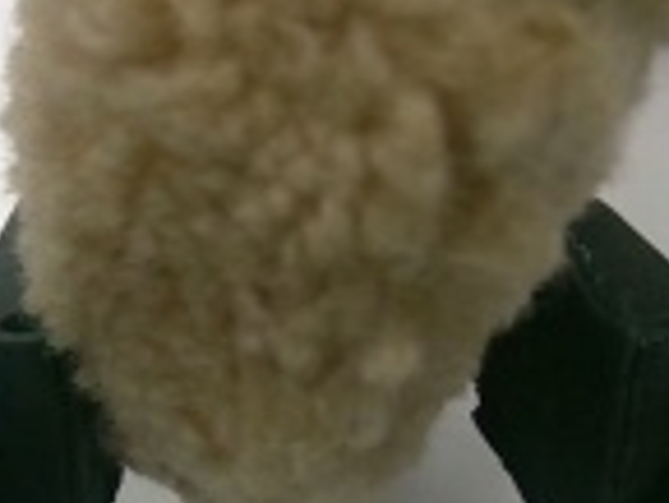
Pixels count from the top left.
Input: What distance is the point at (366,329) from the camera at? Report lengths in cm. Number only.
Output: 7
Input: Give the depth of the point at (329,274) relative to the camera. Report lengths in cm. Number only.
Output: 7
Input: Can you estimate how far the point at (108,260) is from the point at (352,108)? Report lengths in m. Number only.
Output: 0.02
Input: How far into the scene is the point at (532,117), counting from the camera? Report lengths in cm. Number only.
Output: 7
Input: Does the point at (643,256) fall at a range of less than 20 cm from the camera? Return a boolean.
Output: true
